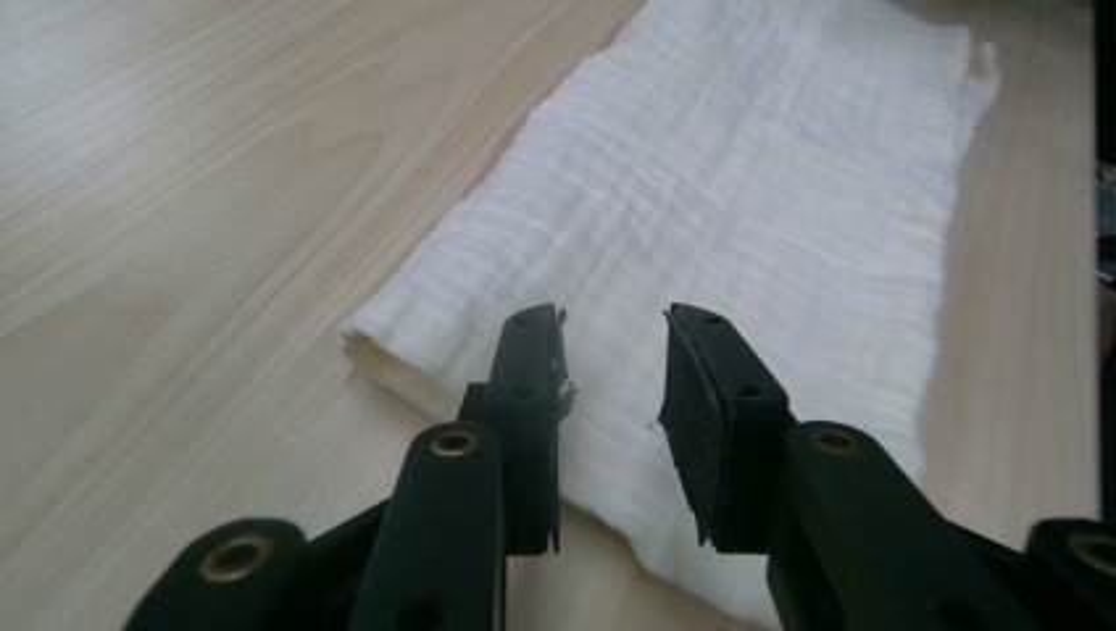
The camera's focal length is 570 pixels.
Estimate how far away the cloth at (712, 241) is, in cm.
17.4
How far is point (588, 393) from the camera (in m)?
0.148
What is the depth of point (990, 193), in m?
0.222
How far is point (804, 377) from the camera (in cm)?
16.5
